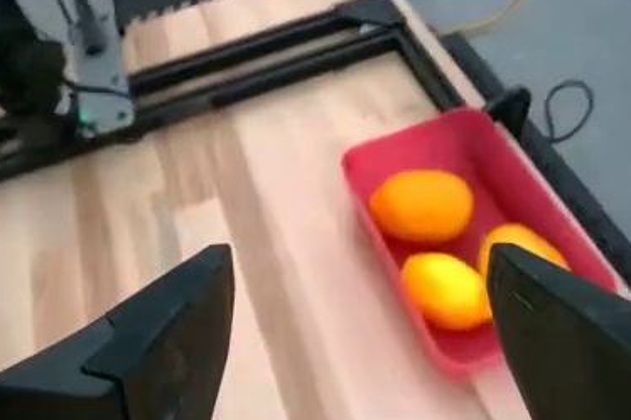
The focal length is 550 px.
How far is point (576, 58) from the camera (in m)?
1.699
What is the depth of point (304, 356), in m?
0.408
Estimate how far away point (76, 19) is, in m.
0.621
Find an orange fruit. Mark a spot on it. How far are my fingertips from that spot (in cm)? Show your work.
Where the fingertips would meet: pixel (366, 275), depth ≈ 10.9 cm
Orange fruit: pixel (422, 201), depth ≈ 41.6 cm
Ahead = object depth − fingertip depth = 41.6 − 10.9 = 30.7 cm
Right of the fingertips ≈ 7.2 cm
Down from the fingertips ≈ -0.4 cm
Straight-line distance = √(ahead² + right² + down²) = √(30.7² + 7.2² + (-0.4)²) = 31.5 cm
